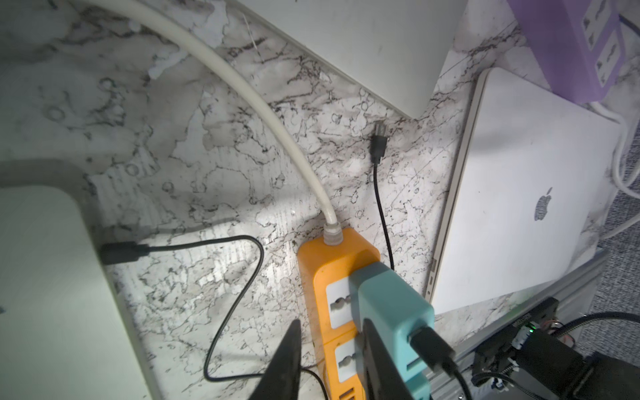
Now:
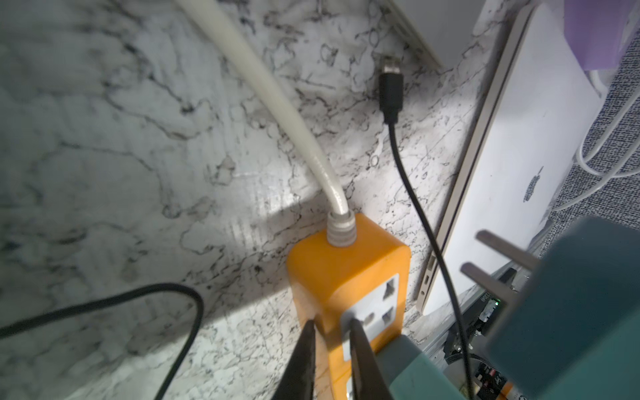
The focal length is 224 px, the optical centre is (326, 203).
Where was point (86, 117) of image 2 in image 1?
[226, 155]
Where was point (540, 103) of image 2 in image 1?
[523, 134]
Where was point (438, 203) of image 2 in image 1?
[434, 214]
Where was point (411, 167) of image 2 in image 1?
[403, 184]
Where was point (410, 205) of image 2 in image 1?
[406, 213]
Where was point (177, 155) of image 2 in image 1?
[258, 172]
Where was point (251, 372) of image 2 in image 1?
[287, 321]
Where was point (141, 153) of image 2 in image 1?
[244, 170]
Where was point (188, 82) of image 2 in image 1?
[266, 138]
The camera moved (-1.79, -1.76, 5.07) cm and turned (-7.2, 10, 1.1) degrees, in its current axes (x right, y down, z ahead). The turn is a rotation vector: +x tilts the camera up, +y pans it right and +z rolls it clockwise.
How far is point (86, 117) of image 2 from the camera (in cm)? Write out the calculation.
Match in image 1: (226, 155)
Lens distortion: small
Without the rotation = (226, 155) rotated by (7.2, -10, -1.1) degrees = (168, 120)
Shift in x = 168 − 86 = 82 px
Pixels from centre = 168 − 326 = -158 px
Depth = (focal length × move right − pixels from centre × move ahead) / shift = (224 × (-1.79) − (-158) × 5.07) / 82 = (-400.96 − (-801.06)) / 82 = 400.1 / 82 = 4.9 cm
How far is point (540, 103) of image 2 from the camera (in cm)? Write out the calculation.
Match in image 1: (523, 134)
Lens distortion: small
Without the rotation = (523, 134) rotated by (7.2, -10, -1.1) degrees = (468, 109)
Shift in x = 468 − 540 = -72 px
Pixels from centre = 468 − 326 = 142 px
Depth = (focal length × move right − pixels from centre × move ahead) / shift = (224 × (-1.79) − 142 × 5.07) / (-72) = (-400.96 − 719.94) / (-72) = -1120.9 / (-72) = 15.6 cm
